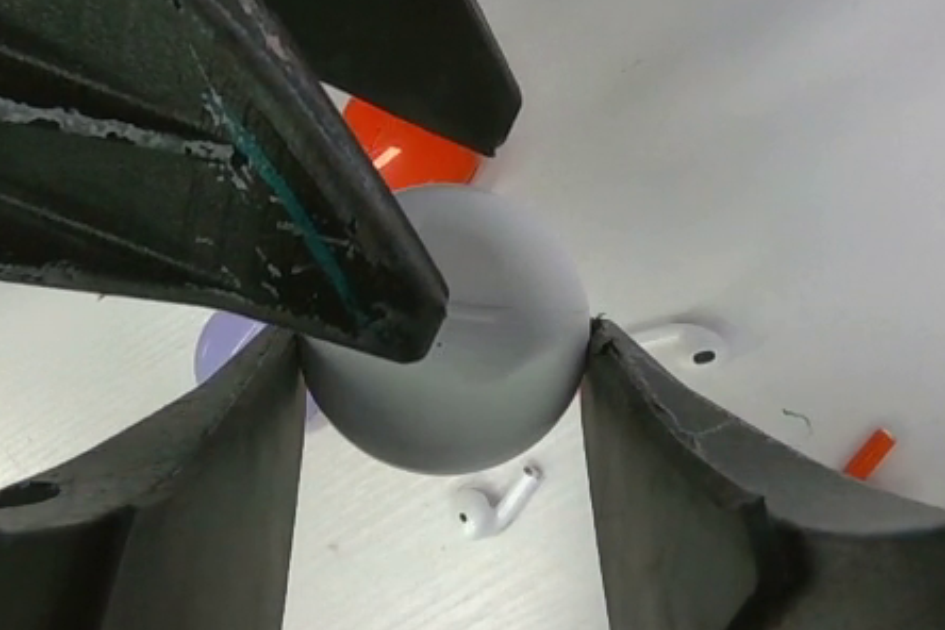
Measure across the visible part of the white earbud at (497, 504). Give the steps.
Real size ≈ 2.6 cm
Endpoints: (457, 519), (533, 491)
Size in pixels = sqrt((533 - 457)^2 + (519 - 491)^2) = 81 px
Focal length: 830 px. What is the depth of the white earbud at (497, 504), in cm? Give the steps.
Depth = focal length * real size / size in pixels = 830 * 2.6 / 81 = 26.6 cm
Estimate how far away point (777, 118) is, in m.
0.260
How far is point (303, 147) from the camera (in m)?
0.091
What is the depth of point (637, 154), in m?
0.270
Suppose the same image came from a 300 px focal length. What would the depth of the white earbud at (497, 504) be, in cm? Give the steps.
Depth = focal length * real size / size in pixels = 300 * 2.6 / 81 = 9.6 cm
